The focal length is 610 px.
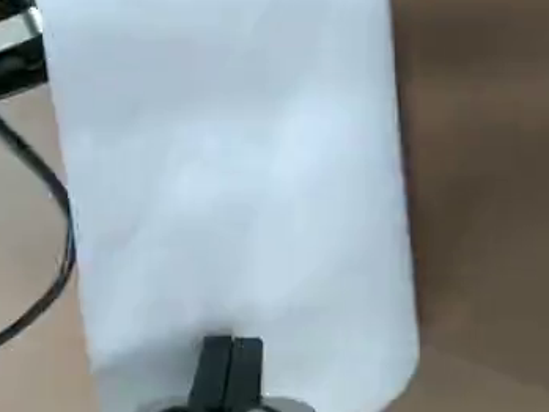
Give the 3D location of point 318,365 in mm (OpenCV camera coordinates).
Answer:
(13, 47, 184)

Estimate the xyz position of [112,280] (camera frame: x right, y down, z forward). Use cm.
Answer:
(-3.9, 1.8, 14.9)

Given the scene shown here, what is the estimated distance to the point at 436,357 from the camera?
10.21 inches

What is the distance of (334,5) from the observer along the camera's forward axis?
17.0 cm

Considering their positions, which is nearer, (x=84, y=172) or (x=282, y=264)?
(x=84, y=172)

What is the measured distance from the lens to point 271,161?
16.3cm

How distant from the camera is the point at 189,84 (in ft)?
0.476

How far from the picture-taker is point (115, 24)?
13.4 centimetres

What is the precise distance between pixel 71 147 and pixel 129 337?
0.050m

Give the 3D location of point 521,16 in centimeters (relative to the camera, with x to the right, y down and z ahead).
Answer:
(7.8, -6.0, 18.9)

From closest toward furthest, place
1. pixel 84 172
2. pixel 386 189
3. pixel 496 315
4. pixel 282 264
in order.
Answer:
pixel 84 172 → pixel 282 264 → pixel 386 189 → pixel 496 315

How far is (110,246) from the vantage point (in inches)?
5.76

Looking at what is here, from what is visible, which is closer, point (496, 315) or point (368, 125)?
point (368, 125)

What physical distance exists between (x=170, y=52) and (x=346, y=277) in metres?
0.088

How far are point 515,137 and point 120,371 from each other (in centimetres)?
14.5

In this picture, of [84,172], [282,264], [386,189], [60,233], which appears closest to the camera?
[84,172]

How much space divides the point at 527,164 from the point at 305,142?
0.086 m

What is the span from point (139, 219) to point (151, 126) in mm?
23

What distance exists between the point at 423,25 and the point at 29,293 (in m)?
0.345

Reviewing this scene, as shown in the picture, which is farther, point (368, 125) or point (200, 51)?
point (368, 125)

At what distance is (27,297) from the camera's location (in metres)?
0.441

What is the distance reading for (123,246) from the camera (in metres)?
0.148

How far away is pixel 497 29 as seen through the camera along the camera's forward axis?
19.4 cm
